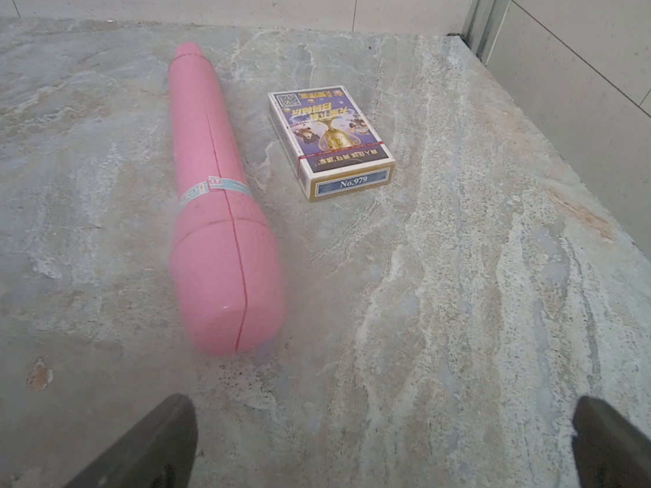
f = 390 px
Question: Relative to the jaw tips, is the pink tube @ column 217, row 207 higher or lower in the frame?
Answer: The pink tube @ column 217, row 207 is higher in the frame.

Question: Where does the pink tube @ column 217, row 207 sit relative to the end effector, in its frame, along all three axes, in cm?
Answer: 7.4cm to the left, 0.3cm up and 8.8cm forward, gripper frame.

